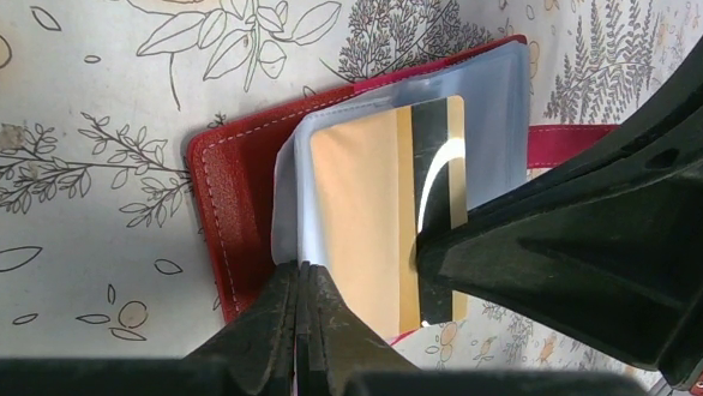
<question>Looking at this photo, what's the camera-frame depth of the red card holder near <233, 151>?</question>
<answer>134 mm</answer>
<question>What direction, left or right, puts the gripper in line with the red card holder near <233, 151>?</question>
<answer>left</answer>
